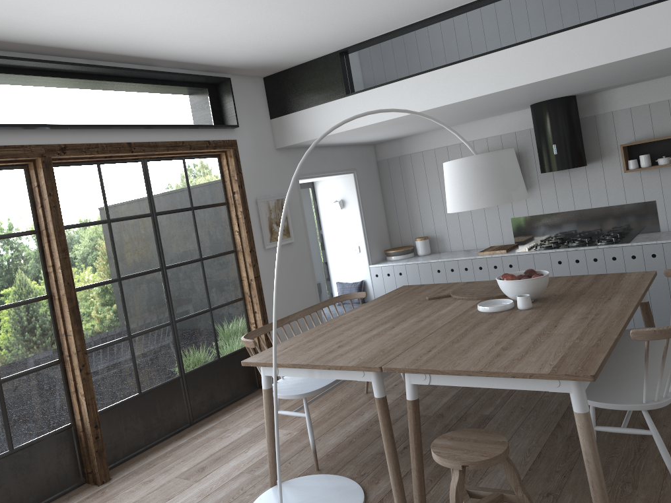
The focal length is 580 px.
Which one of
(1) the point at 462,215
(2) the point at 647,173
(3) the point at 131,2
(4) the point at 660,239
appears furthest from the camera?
(1) the point at 462,215

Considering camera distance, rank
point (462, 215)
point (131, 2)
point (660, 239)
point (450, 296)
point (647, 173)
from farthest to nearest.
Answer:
point (462, 215), point (647, 173), point (660, 239), point (450, 296), point (131, 2)

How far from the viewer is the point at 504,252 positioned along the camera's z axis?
5.96 meters

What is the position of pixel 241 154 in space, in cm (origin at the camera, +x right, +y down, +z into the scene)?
(-85, -87, 516)

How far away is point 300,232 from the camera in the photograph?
5.78 meters

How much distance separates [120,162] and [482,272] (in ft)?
12.1

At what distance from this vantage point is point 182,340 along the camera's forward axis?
4639mm

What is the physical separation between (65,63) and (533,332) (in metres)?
3.33

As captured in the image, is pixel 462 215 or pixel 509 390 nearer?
pixel 509 390

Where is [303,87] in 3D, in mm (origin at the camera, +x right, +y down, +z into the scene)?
(-297, -1501, 5262)

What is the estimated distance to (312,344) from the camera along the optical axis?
349 cm

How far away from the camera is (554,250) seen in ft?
18.4

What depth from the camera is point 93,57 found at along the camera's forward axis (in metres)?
3.92

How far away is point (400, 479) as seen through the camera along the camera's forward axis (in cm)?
296

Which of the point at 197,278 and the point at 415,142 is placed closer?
the point at 197,278

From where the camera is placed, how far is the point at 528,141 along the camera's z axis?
612cm

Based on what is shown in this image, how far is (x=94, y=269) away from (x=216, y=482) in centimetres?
167

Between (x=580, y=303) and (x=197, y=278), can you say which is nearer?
(x=580, y=303)

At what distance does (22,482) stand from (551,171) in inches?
197

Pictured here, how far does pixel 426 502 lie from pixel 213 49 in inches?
131

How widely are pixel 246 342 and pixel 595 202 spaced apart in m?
3.97

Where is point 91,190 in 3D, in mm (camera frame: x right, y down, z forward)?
(-1744, -435, 4061)

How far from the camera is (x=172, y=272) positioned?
4606 millimetres
